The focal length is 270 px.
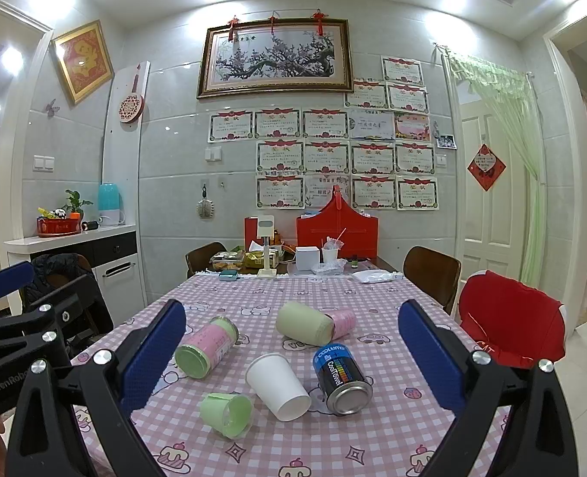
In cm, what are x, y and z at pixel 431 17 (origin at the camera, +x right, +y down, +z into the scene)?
(105.7, -164.6, 127.8)

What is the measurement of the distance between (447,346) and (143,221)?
186.4cm

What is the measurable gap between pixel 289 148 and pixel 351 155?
1.187 feet

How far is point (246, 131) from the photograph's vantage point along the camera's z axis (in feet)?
4.880

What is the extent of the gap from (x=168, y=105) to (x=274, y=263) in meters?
1.283

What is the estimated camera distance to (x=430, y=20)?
1.284 m

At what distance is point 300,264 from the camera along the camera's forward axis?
3.756 feet

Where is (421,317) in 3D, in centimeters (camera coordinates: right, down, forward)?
(5.1, 3.2, 9.5)

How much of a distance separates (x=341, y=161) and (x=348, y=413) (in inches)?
53.99

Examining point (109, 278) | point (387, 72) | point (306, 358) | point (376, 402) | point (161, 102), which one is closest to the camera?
point (376, 402)

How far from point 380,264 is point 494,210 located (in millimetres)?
1597

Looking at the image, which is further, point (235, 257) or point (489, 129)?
point (489, 129)

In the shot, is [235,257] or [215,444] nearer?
[215,444]

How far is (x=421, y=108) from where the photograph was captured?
4.596 feet

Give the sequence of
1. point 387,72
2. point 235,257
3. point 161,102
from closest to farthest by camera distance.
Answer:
point 235,257
point 387,72
point 161,102

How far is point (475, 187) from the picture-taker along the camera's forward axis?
2036 mm

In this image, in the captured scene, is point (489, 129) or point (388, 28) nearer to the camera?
point (388, 28)

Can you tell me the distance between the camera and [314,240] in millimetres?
1347

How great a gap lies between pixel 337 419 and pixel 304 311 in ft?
0.830

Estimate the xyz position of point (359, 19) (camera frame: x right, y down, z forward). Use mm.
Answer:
(464, -1490, 1329)

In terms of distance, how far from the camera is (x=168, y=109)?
149.0cm

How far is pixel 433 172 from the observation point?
1.455 metres

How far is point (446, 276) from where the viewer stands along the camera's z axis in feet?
2.907
